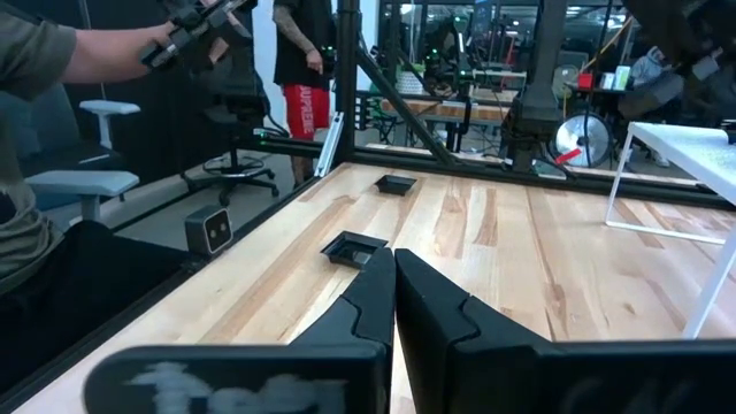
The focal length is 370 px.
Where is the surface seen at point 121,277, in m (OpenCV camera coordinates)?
(-0.320, 0.090, 0.479)

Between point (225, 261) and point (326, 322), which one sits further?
point (225, 261)

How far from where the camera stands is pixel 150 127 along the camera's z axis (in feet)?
9.925

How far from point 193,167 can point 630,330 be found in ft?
12.117

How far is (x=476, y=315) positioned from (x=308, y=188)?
0.630 meters

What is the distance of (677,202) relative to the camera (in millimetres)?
679

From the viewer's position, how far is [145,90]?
2890mm

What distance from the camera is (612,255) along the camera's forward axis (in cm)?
48.2

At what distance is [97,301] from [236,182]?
10.604 feet

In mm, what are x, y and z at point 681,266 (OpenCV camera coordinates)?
(394, 73, 464)

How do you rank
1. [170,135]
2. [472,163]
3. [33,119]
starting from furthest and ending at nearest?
[170,135]
[33,119]
[472,163]

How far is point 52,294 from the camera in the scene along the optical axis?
44.4 centimetres

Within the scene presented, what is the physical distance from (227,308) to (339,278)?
118 millimetres

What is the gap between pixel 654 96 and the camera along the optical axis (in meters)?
0.361

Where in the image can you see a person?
[47, 69]

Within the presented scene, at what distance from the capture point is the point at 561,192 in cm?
71.1

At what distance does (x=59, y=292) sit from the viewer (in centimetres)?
44.6

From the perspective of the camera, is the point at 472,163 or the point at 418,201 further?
the point at 472,163
